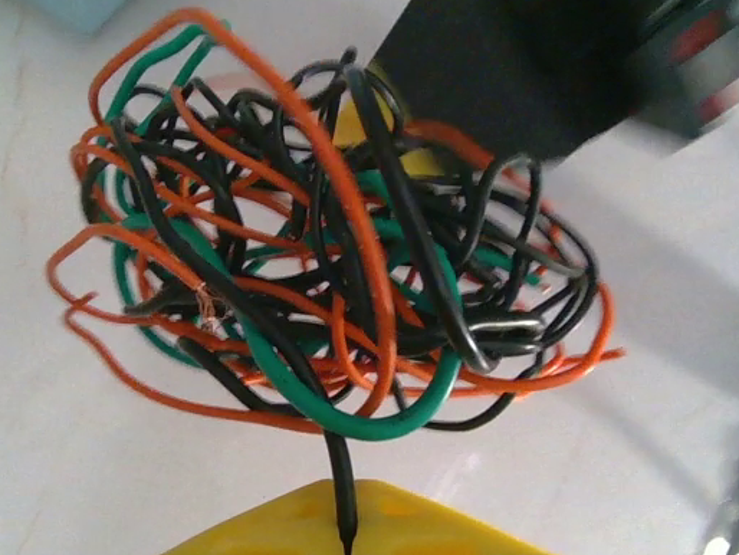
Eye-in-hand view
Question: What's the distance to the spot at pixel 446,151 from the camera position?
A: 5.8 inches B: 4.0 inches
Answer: A

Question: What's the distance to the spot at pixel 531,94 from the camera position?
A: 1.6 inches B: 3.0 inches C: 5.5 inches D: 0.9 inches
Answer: C

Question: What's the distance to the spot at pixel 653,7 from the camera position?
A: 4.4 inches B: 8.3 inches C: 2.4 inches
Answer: A

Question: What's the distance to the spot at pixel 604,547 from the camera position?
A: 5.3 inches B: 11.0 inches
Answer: B

